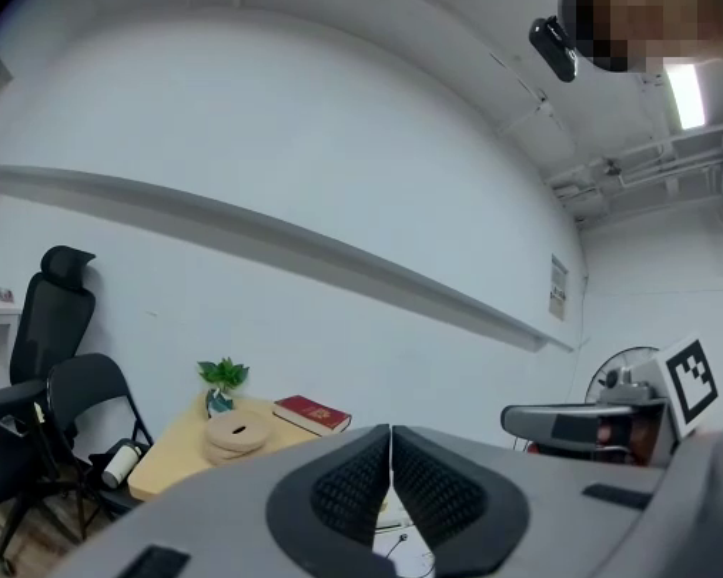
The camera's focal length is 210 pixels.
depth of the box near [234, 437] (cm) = 44
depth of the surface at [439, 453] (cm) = 7
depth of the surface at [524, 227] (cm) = 143
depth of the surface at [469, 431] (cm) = 121
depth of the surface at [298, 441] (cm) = 61
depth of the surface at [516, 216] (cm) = 141
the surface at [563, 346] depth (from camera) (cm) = 159
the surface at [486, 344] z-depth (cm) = 134
